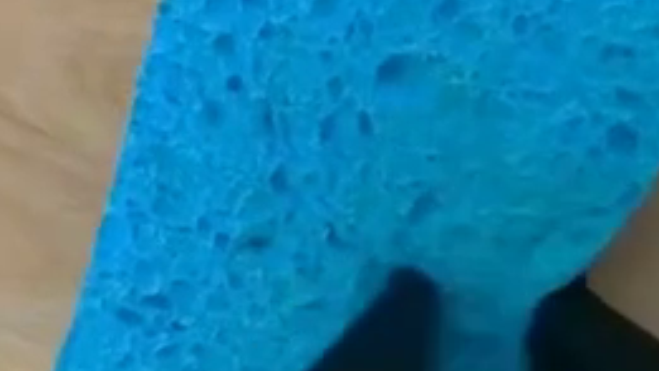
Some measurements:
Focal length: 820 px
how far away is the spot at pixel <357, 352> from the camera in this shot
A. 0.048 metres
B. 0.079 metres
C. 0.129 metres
B. 0.079 metres
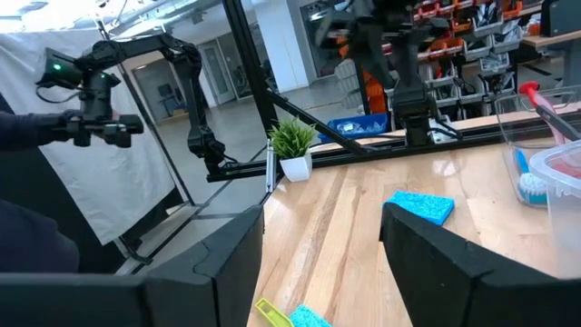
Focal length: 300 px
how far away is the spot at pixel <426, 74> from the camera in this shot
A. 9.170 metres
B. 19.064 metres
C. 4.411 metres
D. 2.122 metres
D. 2.122 metres
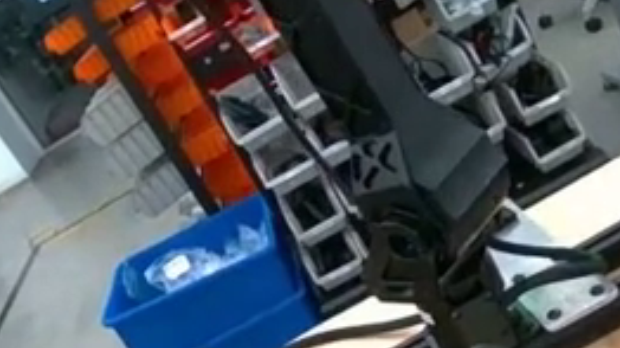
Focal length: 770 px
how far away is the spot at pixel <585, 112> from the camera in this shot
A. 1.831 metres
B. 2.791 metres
B. 2.791 metres
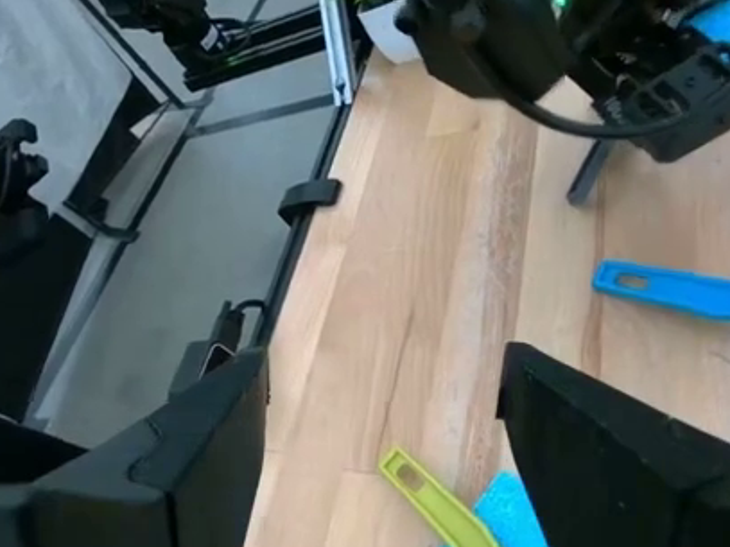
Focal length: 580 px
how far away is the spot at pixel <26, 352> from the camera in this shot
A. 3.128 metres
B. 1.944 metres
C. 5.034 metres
B. 1.944 metres
